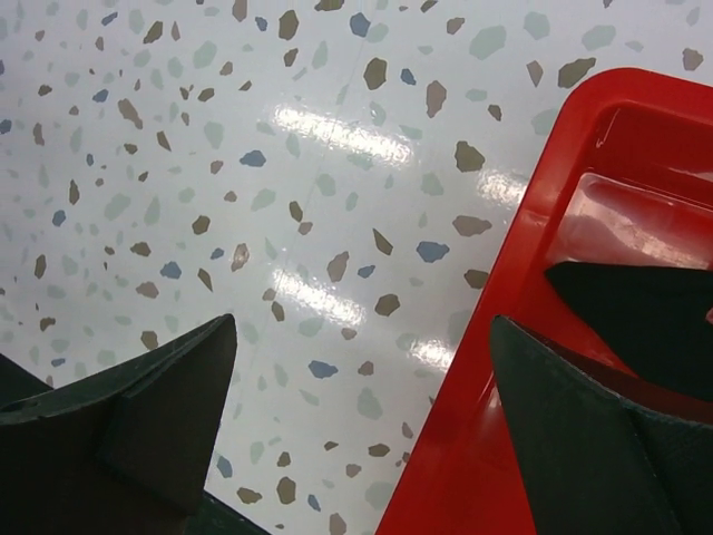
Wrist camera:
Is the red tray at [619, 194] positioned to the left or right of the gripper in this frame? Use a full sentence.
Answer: The side of the gripper that the red tray at [619, 194] is on is the right.
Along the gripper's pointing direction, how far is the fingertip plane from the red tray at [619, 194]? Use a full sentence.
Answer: For the fingertips to be even with the red tray at [619, 194], the arm must advance 0.091 meters.
